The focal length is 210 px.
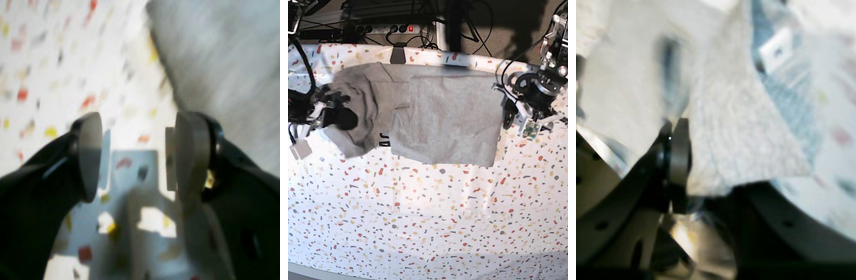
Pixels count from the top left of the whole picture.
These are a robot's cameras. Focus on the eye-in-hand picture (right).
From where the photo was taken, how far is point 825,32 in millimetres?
190

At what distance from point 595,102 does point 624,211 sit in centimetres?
30.9

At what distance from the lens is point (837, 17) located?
0.186 meters

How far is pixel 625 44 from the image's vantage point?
11.49 inches

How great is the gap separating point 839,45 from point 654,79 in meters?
0.196

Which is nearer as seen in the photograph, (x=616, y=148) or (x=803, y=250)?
(x=803, y=250)

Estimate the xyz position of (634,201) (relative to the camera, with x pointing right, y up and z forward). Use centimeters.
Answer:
(-2.5, -1.9, 6.3)

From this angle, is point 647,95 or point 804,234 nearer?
point 804,234

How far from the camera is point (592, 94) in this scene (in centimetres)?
31.6

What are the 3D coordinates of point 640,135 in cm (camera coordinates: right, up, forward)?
(-9.9, 0.6, 27.1)

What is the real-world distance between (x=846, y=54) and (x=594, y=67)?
330mm

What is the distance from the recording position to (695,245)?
0.224m

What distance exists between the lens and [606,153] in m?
0.299

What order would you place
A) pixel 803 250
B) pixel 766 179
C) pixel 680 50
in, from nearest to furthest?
pixel 803 250
pixel 766 179
pixel 680 50

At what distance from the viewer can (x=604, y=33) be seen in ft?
1.019

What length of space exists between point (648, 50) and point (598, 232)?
0.886 feet

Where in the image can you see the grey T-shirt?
[715,128]

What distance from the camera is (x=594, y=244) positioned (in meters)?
0.047
